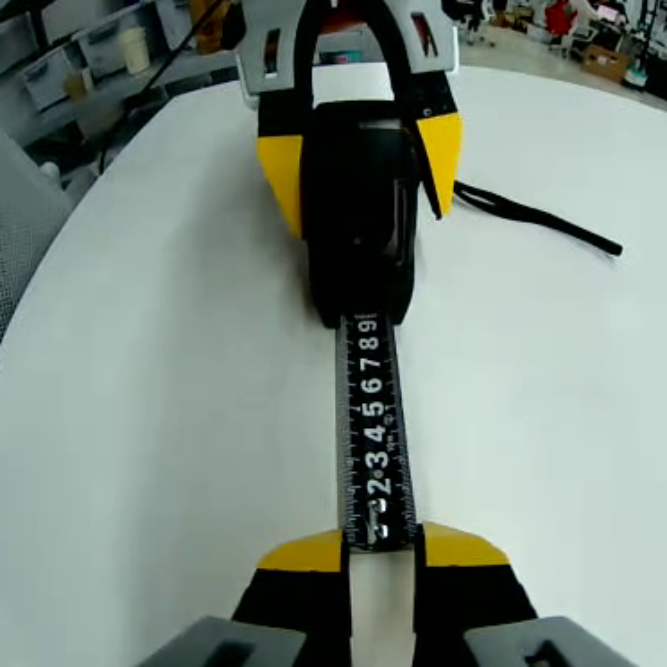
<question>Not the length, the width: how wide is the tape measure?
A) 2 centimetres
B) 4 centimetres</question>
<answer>A</answer>
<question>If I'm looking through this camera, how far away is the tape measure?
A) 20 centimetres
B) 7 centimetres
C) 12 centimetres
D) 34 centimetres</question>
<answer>C</answer>
